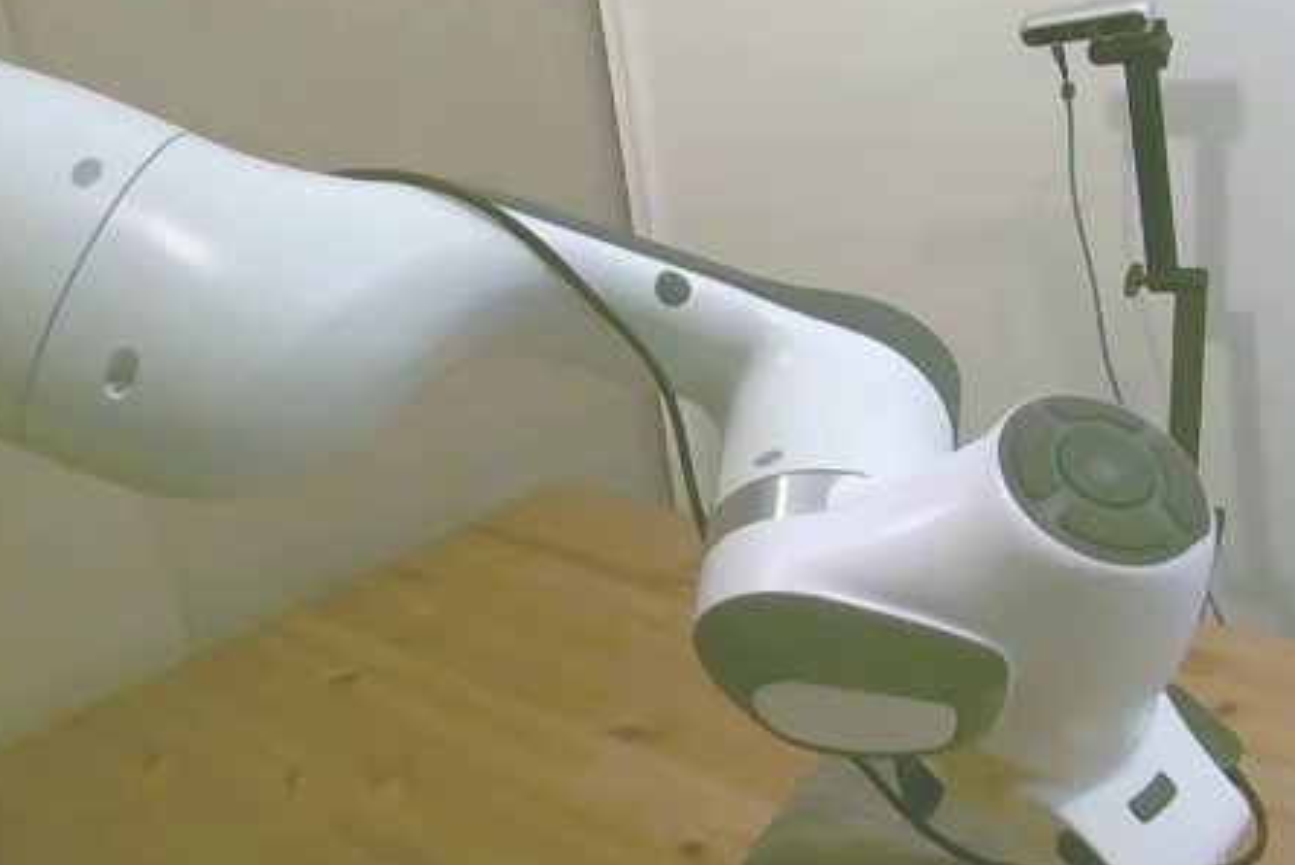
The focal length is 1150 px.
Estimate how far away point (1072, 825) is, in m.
0.429
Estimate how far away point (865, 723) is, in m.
0.388
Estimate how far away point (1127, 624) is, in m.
0.355
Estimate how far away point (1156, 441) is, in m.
0.375
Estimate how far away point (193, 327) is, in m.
0.311
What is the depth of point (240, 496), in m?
0.349
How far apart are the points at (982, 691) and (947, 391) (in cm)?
13.1
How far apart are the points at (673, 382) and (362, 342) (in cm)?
15.4
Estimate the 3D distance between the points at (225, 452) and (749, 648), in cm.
17.4
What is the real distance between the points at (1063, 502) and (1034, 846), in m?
0.228
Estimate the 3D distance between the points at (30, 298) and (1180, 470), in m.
0.341
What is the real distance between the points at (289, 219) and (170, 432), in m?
0.069
